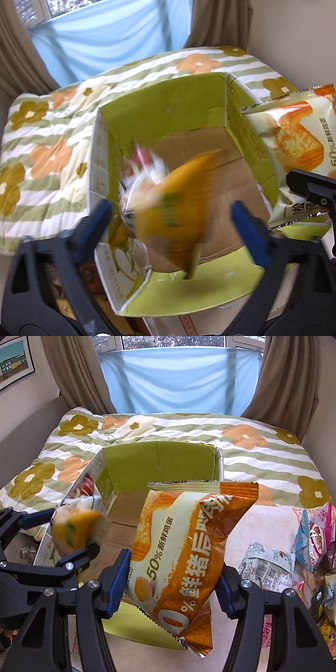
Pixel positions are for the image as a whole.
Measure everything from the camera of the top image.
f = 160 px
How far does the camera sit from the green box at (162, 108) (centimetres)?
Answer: 27 cm
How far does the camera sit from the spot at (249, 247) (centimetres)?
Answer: 7 cm
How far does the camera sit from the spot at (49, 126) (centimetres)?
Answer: 66 cm
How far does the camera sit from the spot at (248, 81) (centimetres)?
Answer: 64 cm
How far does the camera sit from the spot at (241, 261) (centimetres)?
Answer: 17 cm
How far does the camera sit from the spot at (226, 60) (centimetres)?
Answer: 78 cm
